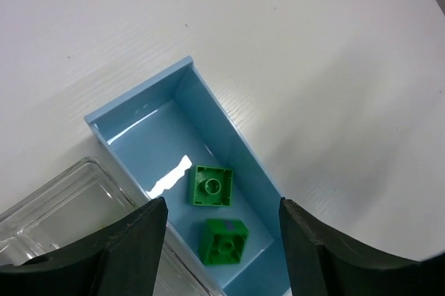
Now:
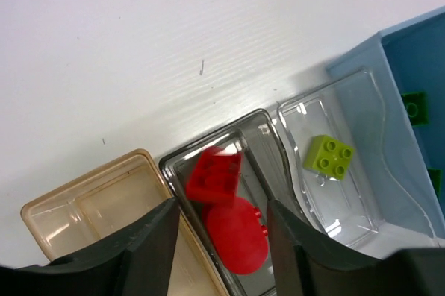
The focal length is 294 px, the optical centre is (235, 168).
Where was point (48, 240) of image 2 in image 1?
out of view
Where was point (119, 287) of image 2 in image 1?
on the gripper
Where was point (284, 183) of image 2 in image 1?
hidden
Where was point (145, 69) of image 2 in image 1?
out of view
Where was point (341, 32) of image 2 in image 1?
[110, 94]
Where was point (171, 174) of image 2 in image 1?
moved
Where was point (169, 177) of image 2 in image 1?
moved
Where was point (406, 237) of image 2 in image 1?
out of view
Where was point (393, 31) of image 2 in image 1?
[105, 111]
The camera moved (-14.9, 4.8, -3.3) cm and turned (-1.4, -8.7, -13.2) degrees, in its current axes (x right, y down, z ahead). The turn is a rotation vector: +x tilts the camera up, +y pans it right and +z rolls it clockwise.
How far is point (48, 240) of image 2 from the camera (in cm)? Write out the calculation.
Same point in image 1: out of view, so can't triangulate
Depth by eye ≈ 22.7 cm
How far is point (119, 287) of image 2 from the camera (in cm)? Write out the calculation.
Same point in image 1: it moves with the camera, so can't triangulate
Depth by eye ≈ 7.2 cm
